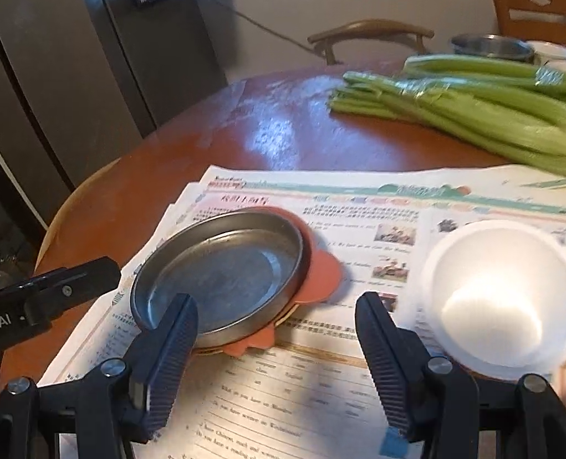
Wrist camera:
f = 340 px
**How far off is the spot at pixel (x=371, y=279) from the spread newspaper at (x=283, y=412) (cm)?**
Around 12.0 cm

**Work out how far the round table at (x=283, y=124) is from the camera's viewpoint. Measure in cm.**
Around 50.6 cm

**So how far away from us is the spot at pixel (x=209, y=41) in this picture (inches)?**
Around 50.2 in

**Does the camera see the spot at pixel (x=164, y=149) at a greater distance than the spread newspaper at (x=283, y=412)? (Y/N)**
Y

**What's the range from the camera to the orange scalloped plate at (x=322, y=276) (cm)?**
Around 23.4 cm

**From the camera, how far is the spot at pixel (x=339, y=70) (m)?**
Around 0.660 m

